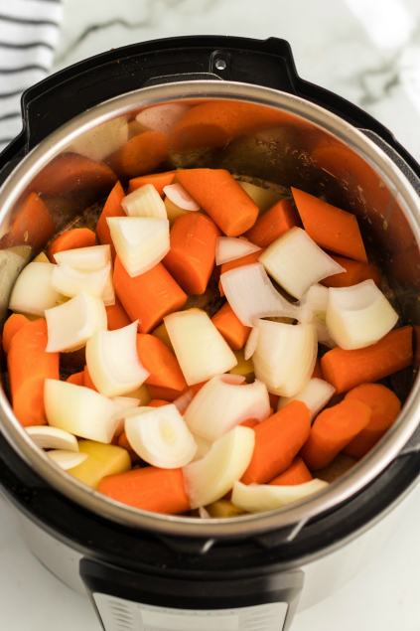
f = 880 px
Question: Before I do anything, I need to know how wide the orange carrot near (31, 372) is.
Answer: Somewhere near 0.025 m.

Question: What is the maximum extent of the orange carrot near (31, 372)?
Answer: Best guess, 0.055 m.

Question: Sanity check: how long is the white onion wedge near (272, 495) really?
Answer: Around 0.046 m long.

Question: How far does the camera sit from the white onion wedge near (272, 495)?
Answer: I'd say 0.409 m.

